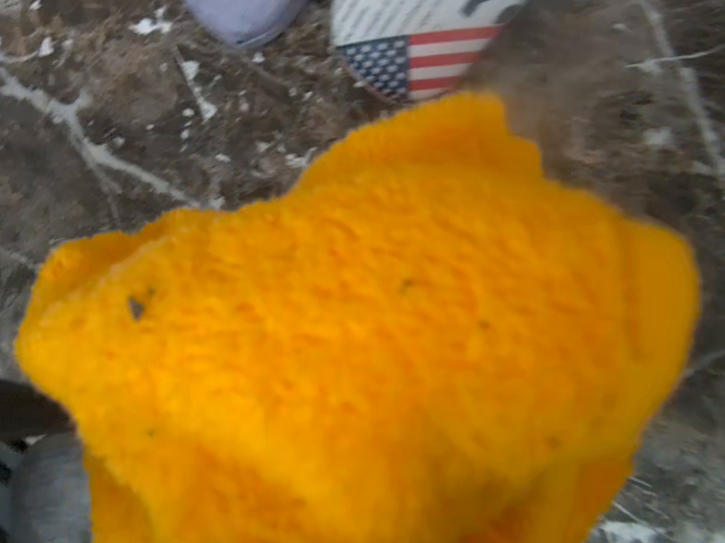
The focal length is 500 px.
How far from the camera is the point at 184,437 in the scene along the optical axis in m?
0.065

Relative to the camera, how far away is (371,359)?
0.066m

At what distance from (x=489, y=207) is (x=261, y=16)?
0.175 meters

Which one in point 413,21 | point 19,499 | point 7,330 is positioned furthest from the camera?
point 7,330

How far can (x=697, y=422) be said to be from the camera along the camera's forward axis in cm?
21.7

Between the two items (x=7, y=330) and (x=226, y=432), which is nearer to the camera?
(x=226, y=432)

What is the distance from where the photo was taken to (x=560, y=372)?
7.1cm

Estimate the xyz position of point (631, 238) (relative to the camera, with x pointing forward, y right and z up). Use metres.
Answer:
(0.082, 0.039, 0.005)

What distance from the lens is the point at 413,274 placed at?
0.068m

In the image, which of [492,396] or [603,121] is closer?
[492,396]

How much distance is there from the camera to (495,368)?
0.227ft

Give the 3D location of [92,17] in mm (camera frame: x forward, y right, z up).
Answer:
(243, -147, 129)

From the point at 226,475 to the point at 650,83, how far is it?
8.56 inches

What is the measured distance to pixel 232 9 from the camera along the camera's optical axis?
0.204m

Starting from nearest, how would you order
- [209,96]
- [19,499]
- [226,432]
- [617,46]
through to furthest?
[226,432], [19,499], [617,46], [209,96]

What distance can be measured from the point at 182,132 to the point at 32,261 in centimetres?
11.1

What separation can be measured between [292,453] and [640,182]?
7.79 inches

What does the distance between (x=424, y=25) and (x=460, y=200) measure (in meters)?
0.142

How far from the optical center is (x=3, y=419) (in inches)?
5.10

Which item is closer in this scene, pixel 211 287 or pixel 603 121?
pixel 211 287

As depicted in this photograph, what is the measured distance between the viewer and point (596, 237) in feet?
0.257

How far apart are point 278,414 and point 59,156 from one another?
0.833 ft

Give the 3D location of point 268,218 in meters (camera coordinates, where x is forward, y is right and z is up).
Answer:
(0.071, -0.014, 0.007)
